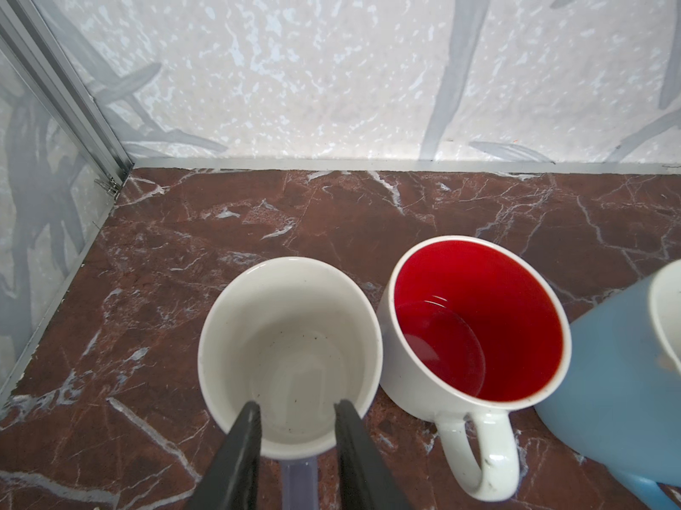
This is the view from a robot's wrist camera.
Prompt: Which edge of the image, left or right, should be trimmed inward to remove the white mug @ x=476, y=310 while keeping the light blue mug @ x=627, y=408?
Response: left

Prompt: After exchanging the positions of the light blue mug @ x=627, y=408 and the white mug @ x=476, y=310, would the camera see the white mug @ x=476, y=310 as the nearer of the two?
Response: yes

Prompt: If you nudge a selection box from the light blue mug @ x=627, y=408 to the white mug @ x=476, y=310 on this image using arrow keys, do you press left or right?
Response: left

